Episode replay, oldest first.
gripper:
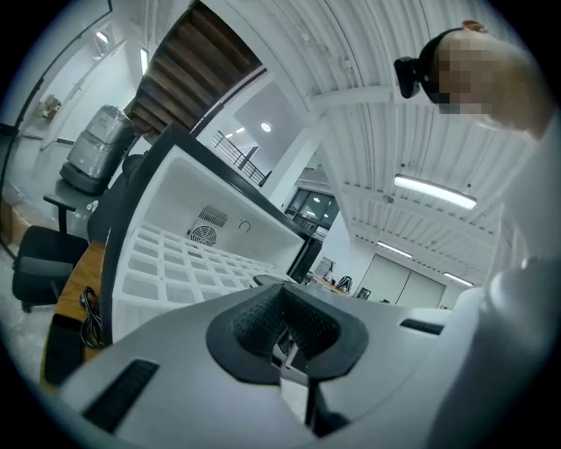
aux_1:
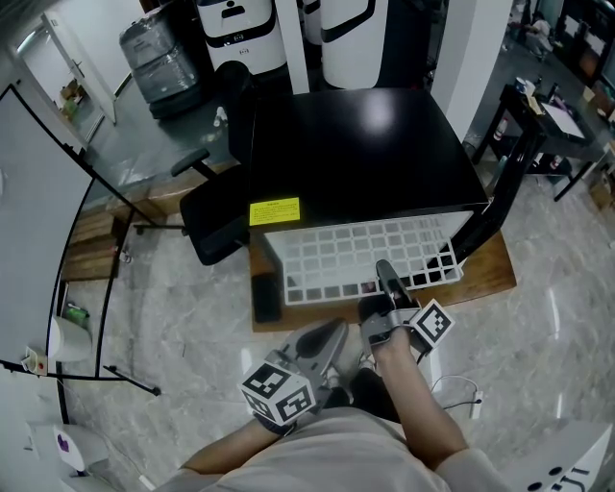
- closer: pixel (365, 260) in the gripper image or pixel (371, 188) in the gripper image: Pixel (371, 188) in the gripper image.
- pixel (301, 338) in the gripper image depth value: 0.08 meters.
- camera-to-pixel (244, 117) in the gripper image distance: 2.41 meters.
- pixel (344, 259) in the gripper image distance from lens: 5.22 meters.
